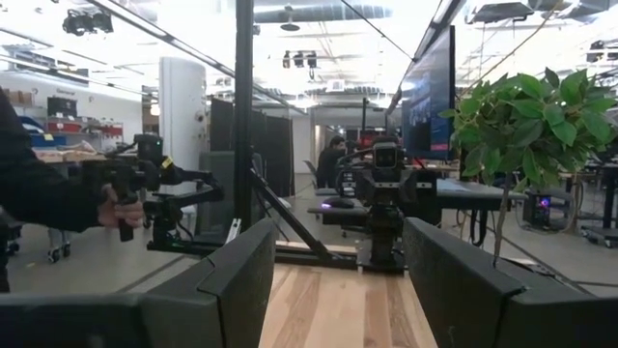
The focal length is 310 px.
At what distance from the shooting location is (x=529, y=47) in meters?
3.668

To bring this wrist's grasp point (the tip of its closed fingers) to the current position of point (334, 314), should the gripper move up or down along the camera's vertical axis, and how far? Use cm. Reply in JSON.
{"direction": "down", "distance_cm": 22.9}

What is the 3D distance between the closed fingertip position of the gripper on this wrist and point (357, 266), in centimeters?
70.2

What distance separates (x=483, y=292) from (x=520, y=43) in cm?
462.0

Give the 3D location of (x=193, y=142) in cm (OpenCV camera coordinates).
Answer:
(-149.8, -43.4, 403.7)

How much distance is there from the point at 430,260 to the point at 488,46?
14.832 ft

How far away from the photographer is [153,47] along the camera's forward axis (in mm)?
4276

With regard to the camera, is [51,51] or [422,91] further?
[51,51]

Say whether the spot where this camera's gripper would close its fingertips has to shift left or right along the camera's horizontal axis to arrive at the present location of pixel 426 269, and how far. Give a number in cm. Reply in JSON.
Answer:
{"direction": "right", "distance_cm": 2.2}

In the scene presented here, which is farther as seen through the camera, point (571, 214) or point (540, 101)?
point (571, 214)

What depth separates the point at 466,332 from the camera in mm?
70

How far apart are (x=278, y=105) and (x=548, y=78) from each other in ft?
14.883

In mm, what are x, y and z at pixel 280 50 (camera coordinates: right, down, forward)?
(-428, -1826, 4561)

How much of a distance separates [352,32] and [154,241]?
409.5 centimetres

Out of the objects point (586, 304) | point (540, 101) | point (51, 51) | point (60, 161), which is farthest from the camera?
point (51, 51)

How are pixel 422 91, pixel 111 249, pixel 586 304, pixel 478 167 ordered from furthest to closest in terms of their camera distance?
pixel 111 249, pixel 422 91, pixel 478 167, pixel 586 304

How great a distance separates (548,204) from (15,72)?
7436 millimetres

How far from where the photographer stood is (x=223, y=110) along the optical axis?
3347 millimetres

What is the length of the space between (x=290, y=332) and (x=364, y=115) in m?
4.366

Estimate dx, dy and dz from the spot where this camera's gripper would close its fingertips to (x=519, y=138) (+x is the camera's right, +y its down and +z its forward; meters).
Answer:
(0.278, -0.070, 0.318)

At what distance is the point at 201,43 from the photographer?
426.6 cm

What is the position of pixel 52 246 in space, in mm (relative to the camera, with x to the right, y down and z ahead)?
(-2458, 665, 2968)

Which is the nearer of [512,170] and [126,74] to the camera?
[512,170]

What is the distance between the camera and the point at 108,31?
3.890 m

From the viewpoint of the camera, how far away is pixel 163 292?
59mm

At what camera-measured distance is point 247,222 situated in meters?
0.819

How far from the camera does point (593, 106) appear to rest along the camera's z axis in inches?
15.67
